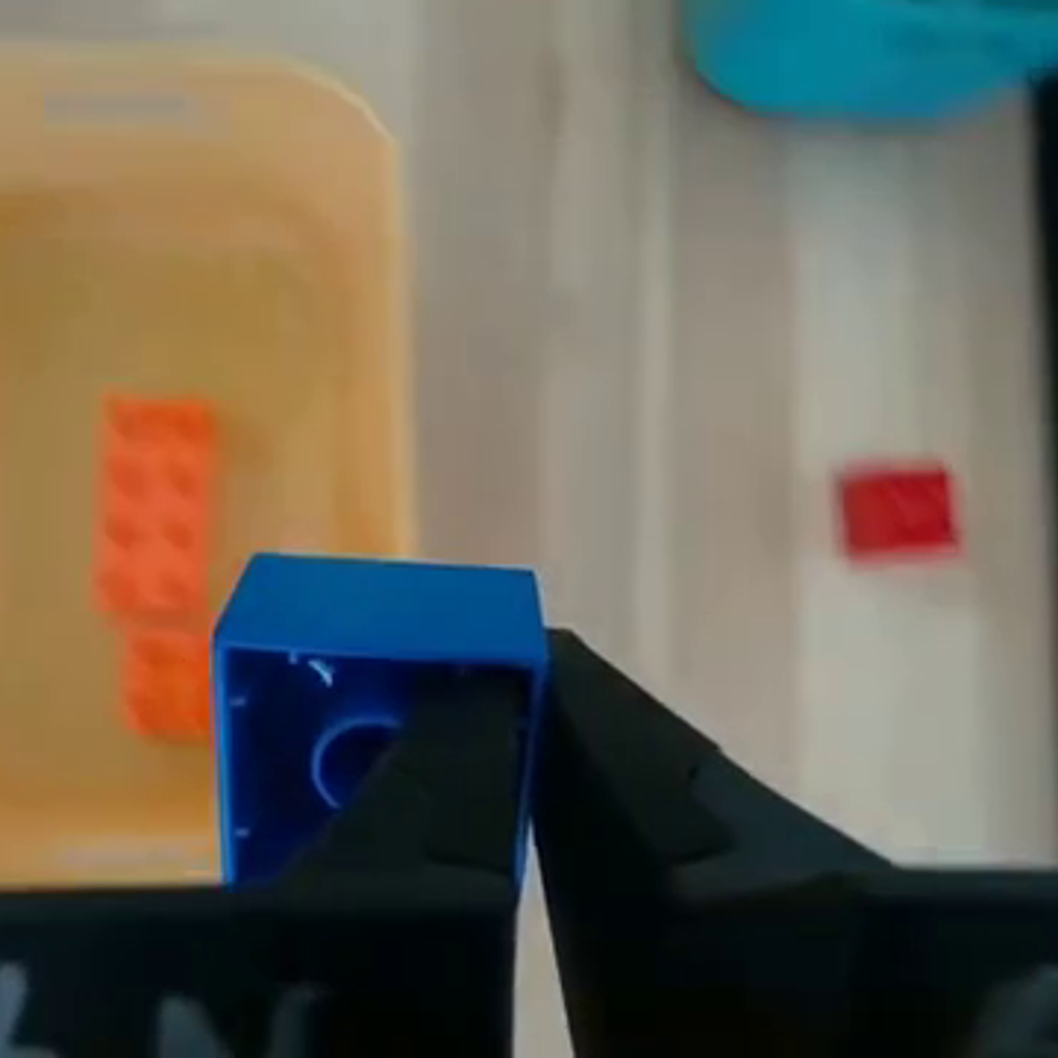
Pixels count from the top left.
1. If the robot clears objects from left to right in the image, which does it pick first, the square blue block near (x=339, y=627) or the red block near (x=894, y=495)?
the square blue block
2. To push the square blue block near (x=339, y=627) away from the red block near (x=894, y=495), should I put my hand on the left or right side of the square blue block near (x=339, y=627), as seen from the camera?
right
